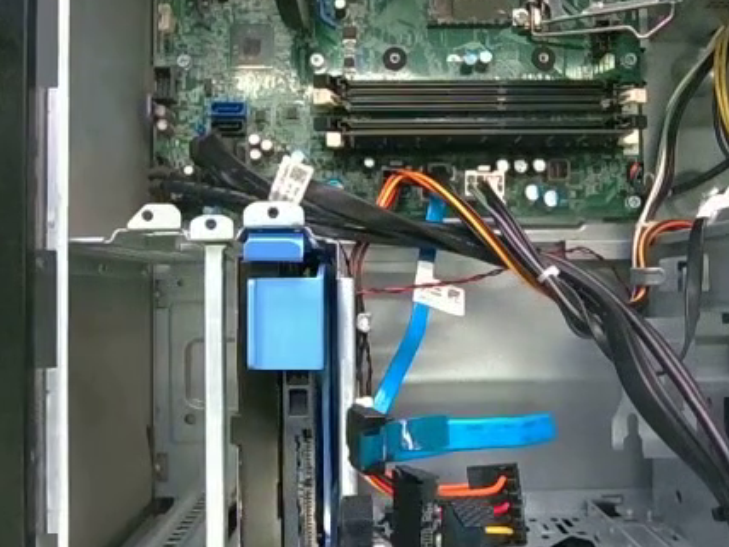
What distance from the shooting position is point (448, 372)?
1.156 feet

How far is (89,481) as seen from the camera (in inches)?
9.70

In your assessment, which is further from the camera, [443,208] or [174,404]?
[174,404]

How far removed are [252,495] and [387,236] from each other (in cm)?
12.2

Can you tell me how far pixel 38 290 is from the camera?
181 millimetres

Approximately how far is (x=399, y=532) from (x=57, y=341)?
10.4cm

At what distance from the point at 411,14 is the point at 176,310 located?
0.630ft

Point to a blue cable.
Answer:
(457,433)

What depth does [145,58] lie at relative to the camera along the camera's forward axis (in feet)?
1.057

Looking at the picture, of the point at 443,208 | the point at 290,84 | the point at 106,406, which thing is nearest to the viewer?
the point at 106,406

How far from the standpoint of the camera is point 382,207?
27.0cm

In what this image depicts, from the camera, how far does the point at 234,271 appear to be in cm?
20.3

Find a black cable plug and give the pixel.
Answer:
[416, 496]

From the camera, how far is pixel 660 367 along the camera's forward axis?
255 millimetres

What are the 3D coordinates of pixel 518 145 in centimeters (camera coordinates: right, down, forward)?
(7.4, -6.2, 32.6)

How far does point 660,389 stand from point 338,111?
0.193 m

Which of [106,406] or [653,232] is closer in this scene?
[106,406]

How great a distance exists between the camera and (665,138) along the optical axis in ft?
1.099

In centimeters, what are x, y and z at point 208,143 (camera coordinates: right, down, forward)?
(-6.6, -5.5, 28.8)
